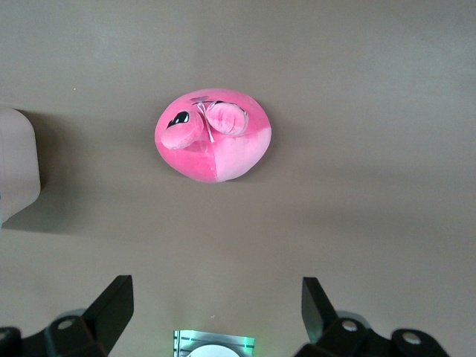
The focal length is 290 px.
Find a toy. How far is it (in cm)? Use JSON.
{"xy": [213, 132], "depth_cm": 39.4}
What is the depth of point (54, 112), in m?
0.547
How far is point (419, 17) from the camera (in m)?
0.475
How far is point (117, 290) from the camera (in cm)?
13.2
